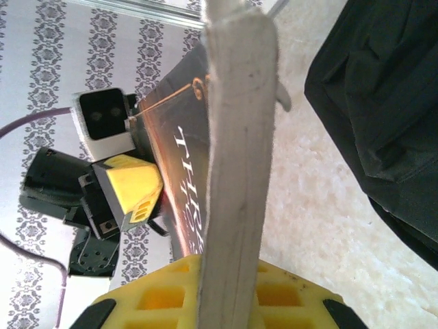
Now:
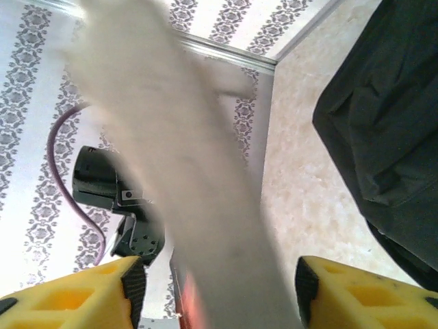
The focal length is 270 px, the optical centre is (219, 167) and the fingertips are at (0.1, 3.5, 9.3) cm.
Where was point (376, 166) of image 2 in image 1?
[378, 140]
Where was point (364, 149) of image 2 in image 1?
[364, 121]
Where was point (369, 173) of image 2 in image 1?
[371, 147]
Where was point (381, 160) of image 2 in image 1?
[384, 133]
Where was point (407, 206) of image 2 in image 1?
[414, 181]
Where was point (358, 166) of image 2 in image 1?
[358, 139]
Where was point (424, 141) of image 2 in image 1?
[433, 108]
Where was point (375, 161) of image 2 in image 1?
[377, 134]
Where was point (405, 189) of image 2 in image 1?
[412, 162]
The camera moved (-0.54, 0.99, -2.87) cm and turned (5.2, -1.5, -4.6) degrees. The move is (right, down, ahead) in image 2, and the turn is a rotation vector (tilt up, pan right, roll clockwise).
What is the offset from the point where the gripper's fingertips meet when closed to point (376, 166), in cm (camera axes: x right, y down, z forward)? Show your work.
Same point in image 1: (378, 140)
Lens distortion: small
Without the rotation = (378, 140) rotated by (-5.2, 1.5, 4.6) degrees = (388, 178)
Shift in x = 388 - 376 = 12 px
Pixels from centre = 388 - 219 = 169 px
Depth = (focal length × move right - pixels from centre × move ahead) / shift = (270 × (-0.54) - 169 × (-2.87)) / 12 = (-145.8 - (-485.03)) / 12 = 339.23 / 12 = 28.3 cm
Right of the camera ≈ 16.7 cm
Down from the camera ≈ -0.1 cm
Offset = (right, down, depth) - fingertips = (16.7, -0.1, 28.3) - (0.1, 3.5, 9.3) = (16.6, -3.6, 19.0) cm
If I closed now, would that point be between the fingertips? no
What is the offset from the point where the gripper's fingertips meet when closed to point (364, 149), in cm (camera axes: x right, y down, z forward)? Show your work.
Same point in image 1: (364, 121)
Lens distortion: small
Without the rotation = (364, 121) rotated by (-5.2, 1.5, 4.6) degrees = (374, 157)
Shift in x = 374 - 364 = 10 px
Pixels from centre = 374 - 219 = 155 px
Depth = (focal length × move right - pixels from centre × move ahead) / shift = (270 × (-0.54) - 155 × (-2.87)) / 10 = (-145.8 - (-444.85)) / 10 = 299.05 / 10 = 29.9 cm
Right of the camera = (x - centre x) × depth / focal length = (364 - 219) × 29.9 / 270 = 16.1 cm
Down from the camera = (y - centre y) × depth / focal length = (149 - 167) × 29.9 / 270 = -2.0 cm
Offset = (right, down, depth) - fingertips = (16.1, -2.0, 29.9) - (0.1, 3.5, 9.3) = (16.0, -5.5, 20.6) cm
If I closed now, would that point be between the fingertips? no
